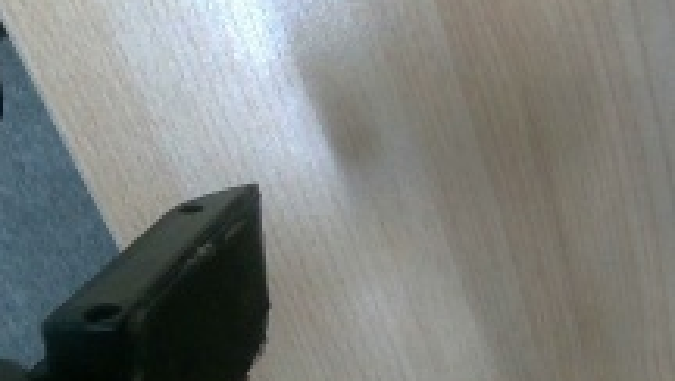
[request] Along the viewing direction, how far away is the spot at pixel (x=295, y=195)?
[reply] 143 mm
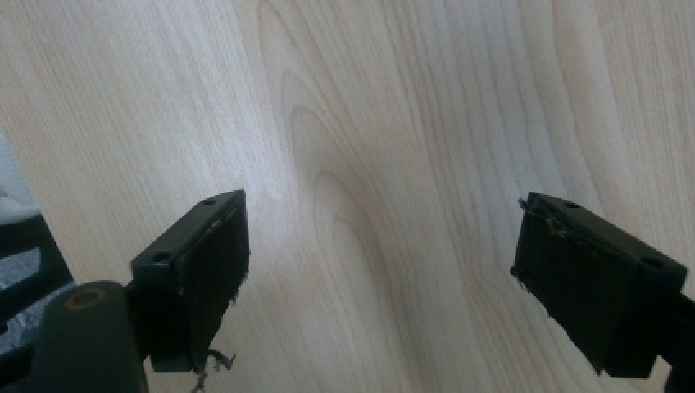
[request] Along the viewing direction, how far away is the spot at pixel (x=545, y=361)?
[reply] 173 mm
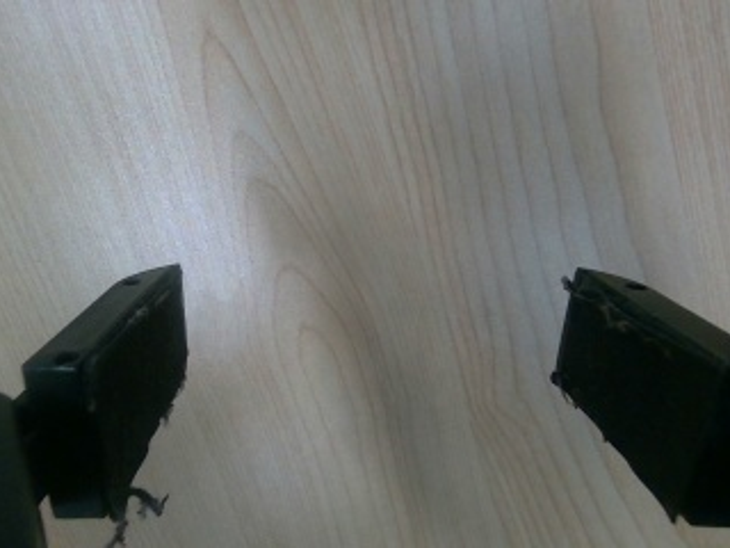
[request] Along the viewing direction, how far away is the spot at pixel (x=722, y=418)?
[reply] 68 mm
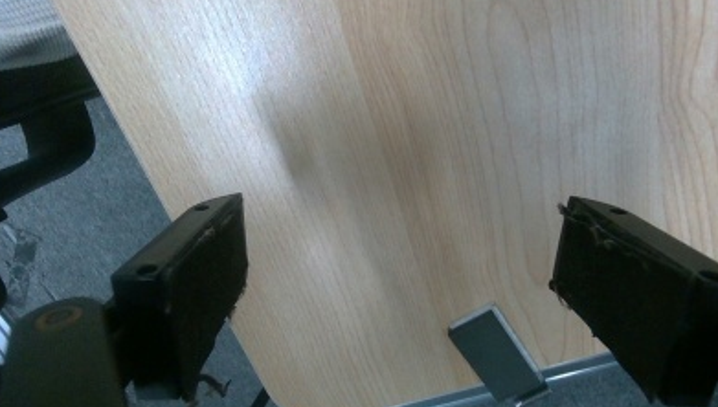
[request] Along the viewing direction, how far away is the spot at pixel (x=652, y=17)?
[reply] 120 mm
